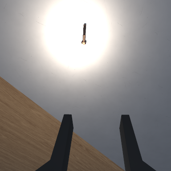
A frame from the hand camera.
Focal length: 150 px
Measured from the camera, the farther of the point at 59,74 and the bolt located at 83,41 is the point at 59,74.
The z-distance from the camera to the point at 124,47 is 34.8 cm.
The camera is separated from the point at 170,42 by 33.0 cm.
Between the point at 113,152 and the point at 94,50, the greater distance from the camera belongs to the point at 113,152.
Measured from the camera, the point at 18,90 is 129.0 cm away.
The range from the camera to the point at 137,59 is 36.1 cm.
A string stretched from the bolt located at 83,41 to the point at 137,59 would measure 13.5 cm.
